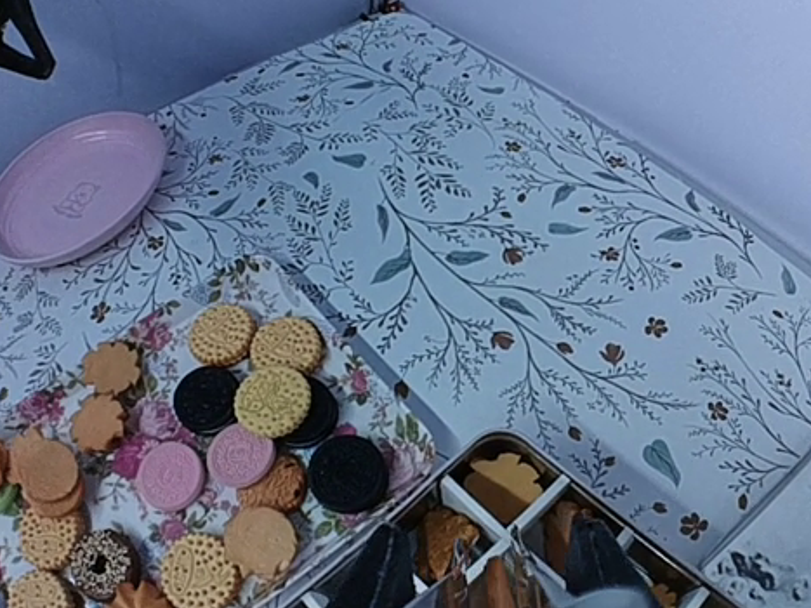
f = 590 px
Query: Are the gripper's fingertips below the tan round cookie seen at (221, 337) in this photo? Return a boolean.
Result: True.
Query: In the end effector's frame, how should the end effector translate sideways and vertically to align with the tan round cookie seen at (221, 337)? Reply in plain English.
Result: The sideways and vertical offset from the gripper's axis to the tan round cookie seen at (221, 337) is 173 mm left and 123 mm down.
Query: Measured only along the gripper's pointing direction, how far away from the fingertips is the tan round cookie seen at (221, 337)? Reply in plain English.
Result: Along the tool axis, the tan round cookie seen at (221, 337) sits beyond the tool tip by 240 mm.
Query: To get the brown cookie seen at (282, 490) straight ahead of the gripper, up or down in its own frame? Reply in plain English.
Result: For pointing at the brown cookie seen at (282, 490), the required vertical shift in the tool frame is down.
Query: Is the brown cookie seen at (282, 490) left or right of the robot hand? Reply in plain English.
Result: To line up with the brown cookie seen at (282, 490), the gripper must shift left.
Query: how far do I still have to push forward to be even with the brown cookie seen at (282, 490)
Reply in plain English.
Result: The along-axis distance from the fingertips to the brown cookie seen at (282, 490) works out to 152 mm.
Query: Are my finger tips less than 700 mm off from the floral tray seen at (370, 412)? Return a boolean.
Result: true
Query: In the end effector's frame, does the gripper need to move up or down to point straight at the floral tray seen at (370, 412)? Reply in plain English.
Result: In the gripper frame, the vertical direction toward the floral tray seen at (370, 412) is down.
